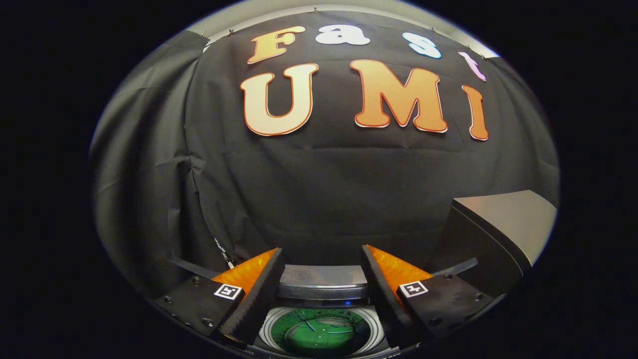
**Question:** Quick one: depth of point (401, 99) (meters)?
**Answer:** 0.488 m

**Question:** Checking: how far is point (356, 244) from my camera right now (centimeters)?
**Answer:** 69.8 cm

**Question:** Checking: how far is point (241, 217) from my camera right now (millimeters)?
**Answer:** 766 mm

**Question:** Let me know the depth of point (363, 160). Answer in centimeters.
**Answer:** 59.0 cm

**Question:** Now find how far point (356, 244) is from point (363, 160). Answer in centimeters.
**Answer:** 43.0 cm

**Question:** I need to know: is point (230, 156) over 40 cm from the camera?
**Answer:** yes

